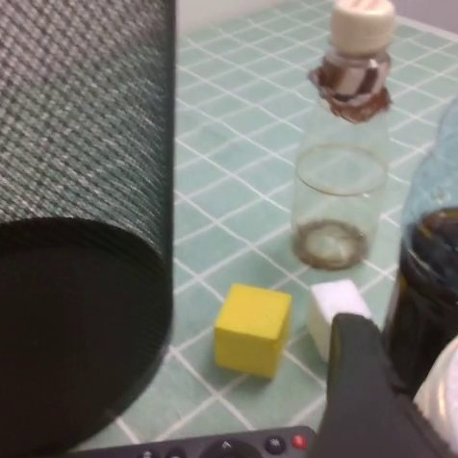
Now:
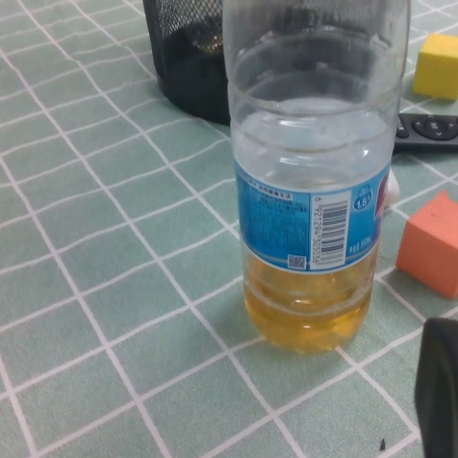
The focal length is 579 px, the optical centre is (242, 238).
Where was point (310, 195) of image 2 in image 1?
out of view
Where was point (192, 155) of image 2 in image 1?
out of view
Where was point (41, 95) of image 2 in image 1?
out of view
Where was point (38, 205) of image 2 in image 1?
out of view
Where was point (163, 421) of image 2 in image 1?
out of view
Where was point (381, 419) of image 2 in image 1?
out of view
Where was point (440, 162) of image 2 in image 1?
out of view
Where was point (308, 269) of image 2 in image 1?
out of view
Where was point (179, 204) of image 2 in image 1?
out of view
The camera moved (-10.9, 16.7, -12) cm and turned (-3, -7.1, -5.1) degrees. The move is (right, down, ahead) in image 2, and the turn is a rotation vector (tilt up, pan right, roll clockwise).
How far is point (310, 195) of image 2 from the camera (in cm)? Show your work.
In image 1: out of view, so can't triangulate
Depth by eye ≈ 20.9 cm
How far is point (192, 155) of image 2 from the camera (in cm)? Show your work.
In image 1: out of view, so can't triangulate
Depth by eye ≈ 40.1 cm
